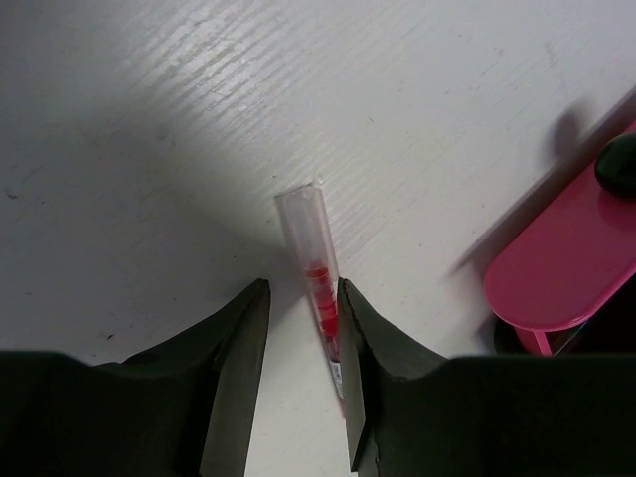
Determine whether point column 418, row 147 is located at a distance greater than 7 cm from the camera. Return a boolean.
True
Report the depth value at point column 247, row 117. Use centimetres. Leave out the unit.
12.0
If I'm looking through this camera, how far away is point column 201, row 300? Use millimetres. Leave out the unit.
141
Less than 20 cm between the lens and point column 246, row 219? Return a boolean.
True
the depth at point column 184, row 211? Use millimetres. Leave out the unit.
124
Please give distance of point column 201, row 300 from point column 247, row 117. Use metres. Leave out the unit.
0.066
